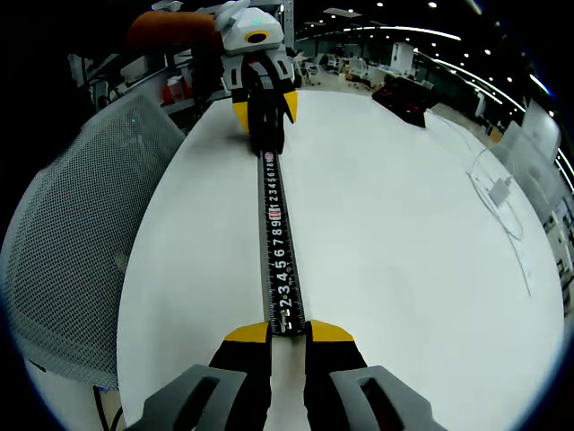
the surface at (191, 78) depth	80.2 cm
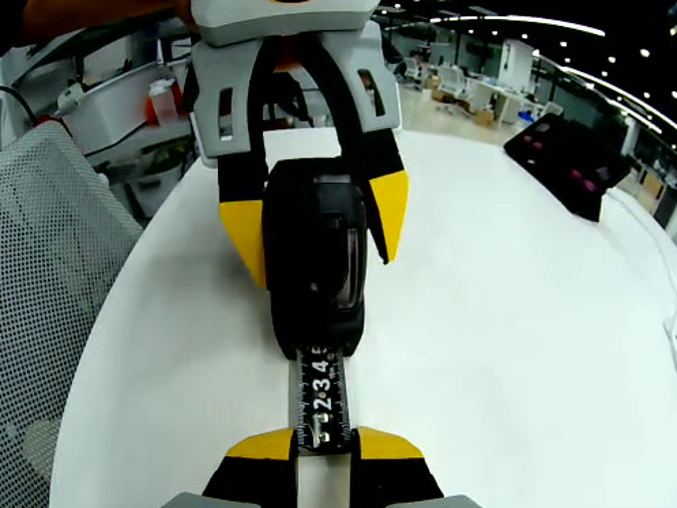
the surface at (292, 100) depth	95.0 cm
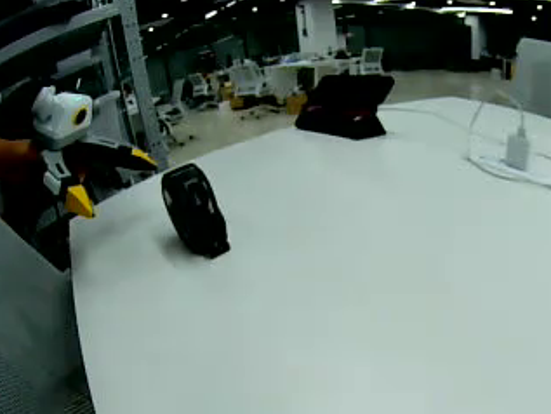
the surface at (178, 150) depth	371.6 cm
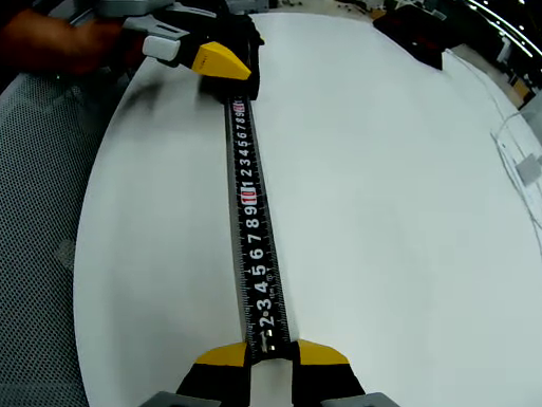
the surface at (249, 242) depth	12.4 cm
